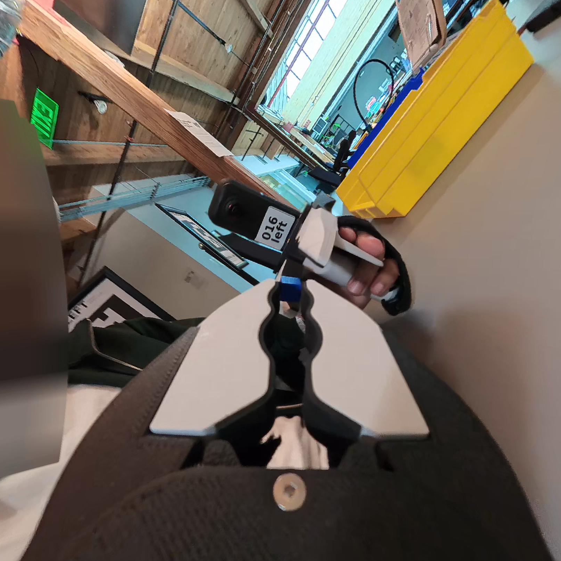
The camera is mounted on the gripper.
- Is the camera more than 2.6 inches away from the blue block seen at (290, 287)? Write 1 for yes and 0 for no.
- 1
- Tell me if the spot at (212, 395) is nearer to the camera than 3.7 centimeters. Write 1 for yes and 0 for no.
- 0
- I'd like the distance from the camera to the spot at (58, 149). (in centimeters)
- About 318.2 centimeters
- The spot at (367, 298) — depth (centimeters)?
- About 26.4 centimeters
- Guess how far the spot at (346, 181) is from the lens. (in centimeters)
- About 61.6 centimeters
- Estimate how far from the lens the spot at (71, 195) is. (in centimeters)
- About 397.3 centimeters
